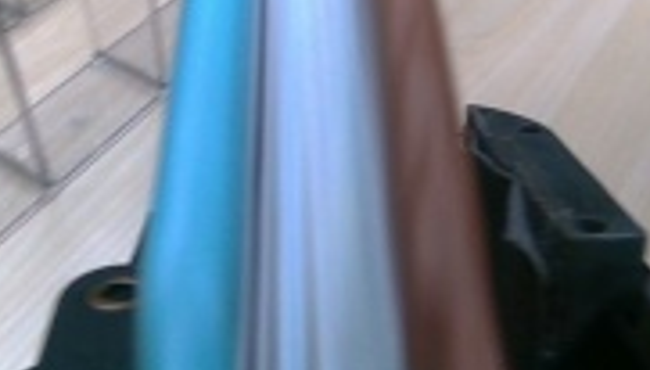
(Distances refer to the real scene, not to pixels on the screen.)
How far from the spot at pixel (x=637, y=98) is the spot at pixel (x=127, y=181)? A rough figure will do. About 262 millimetres.
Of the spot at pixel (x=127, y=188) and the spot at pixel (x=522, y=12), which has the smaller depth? The spot at pixel (x=127, y=188).
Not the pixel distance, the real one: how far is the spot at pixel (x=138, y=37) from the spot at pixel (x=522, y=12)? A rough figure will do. About 222 millimetres.
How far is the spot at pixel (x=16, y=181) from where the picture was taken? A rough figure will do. About 347 millimetres.
